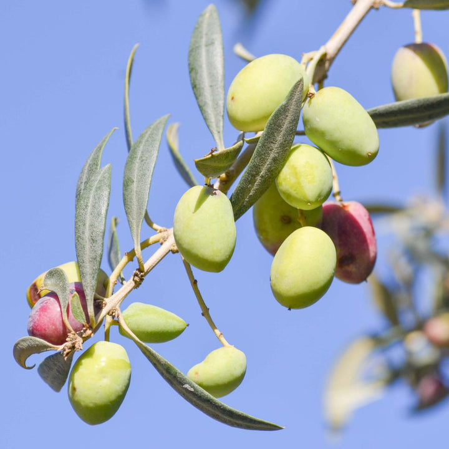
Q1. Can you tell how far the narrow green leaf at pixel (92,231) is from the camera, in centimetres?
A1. 27.4 centimetres.

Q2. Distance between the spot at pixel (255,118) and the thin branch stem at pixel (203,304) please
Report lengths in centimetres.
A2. 5.4 centimetres.

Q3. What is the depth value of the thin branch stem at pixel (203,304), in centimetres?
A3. 27.8 centimetres.

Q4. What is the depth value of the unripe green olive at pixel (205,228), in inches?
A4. 9.8 inches.

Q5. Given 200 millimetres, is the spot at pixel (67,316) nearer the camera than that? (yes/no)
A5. No.

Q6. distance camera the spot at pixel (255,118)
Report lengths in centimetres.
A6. 26.7 centimetres.

